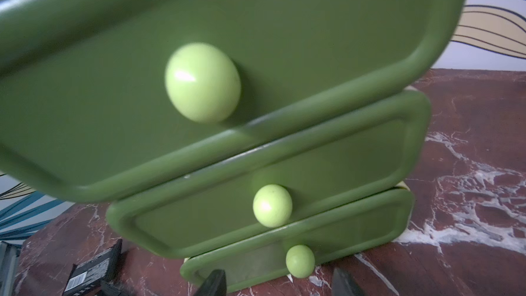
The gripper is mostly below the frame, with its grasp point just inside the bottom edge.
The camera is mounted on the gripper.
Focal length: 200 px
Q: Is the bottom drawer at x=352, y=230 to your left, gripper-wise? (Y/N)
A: N
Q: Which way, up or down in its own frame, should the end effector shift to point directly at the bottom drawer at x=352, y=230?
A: down
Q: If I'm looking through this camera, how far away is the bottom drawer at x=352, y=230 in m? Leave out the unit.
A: 0.160
